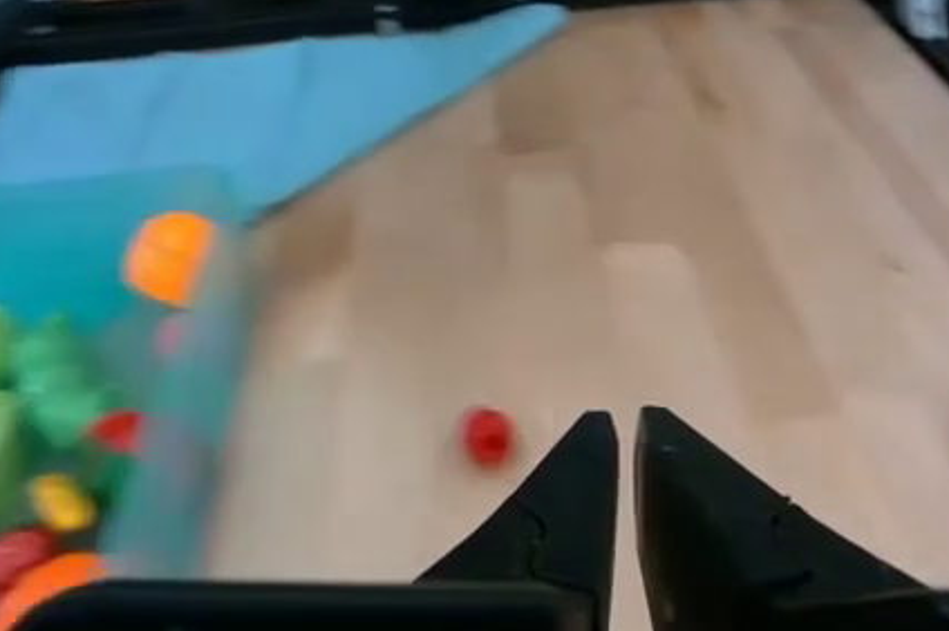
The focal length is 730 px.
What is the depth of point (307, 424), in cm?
33.6
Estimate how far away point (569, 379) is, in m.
0.350
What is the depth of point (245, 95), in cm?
53.9
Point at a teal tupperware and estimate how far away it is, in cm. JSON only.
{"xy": [19, 245], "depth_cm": 38.0}
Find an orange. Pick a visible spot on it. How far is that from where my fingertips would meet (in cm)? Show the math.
Where the fingertips would meet: pixel (626, 442), depth ≈ 11.0 cm
Orange: pixel (166, 253), depth ≈ 35.0 cm
Ahead = object depth − fingertip depth = 35.0 − 11.0 = 24.0 cm
Right of the fingertips ≈ -20.1 cm
Down from the fingertips ≈ -4.9 cm
Distance = √(ahead² + right² + down²) = √(24.0² + (-20.1)² + (-4.9)²) = 31.7 cm
